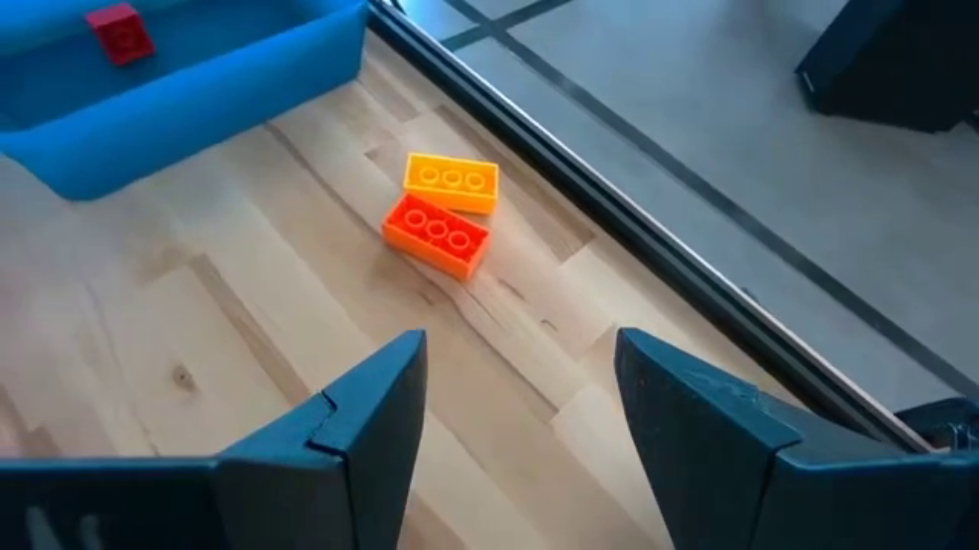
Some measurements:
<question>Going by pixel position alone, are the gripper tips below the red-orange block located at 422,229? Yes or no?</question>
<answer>yes</answer>
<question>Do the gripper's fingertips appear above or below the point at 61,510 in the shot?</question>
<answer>above</answer>
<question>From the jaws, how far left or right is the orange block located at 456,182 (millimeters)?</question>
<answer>left by 32</answer>
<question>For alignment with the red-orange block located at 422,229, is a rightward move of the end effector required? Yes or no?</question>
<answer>no</answer>
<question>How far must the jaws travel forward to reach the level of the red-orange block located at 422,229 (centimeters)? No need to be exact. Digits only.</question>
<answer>22</answer>
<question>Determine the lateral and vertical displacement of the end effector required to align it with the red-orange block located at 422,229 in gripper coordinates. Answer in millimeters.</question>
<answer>left by 53 and down by 34</answer>
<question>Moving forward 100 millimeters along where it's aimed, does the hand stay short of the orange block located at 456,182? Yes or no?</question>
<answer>yes</answer>
